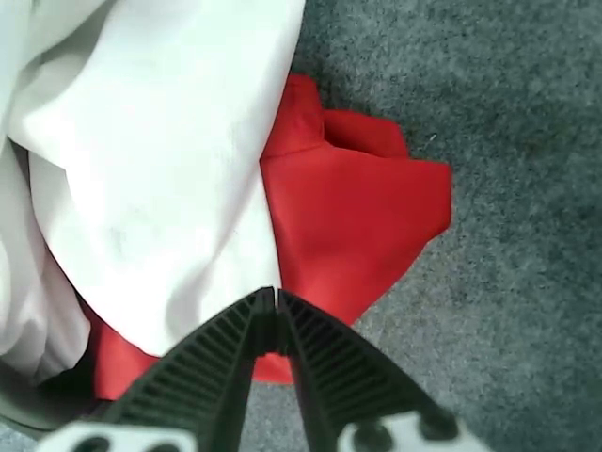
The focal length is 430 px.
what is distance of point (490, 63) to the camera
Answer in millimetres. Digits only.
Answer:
173
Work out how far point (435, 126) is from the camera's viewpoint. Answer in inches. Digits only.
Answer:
7.1
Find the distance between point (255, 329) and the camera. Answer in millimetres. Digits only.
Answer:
115
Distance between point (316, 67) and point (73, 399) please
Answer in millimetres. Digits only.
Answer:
163
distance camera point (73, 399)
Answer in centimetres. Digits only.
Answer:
16.7
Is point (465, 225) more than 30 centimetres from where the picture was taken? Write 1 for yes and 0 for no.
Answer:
0
